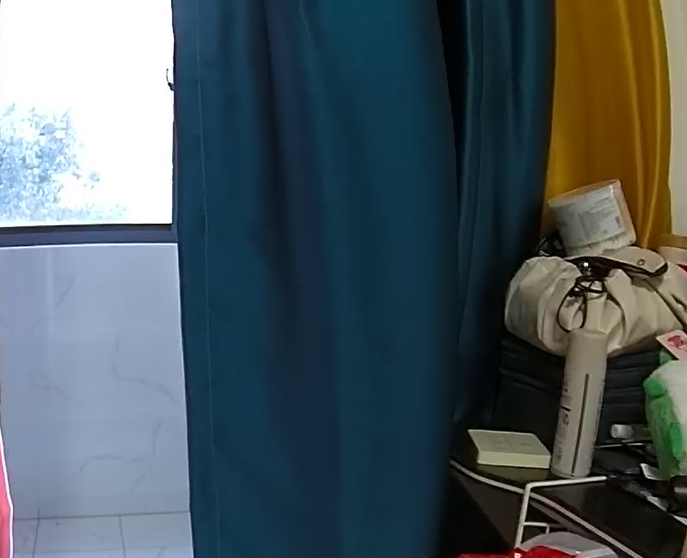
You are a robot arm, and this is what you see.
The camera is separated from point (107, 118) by 221 centimetres.
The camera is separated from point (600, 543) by 50 centimetres.
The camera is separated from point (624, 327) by 65 centimetres.
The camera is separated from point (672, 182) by 95 centimetres.
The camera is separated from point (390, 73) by 60 centimetres.
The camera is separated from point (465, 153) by 69 centimetres.
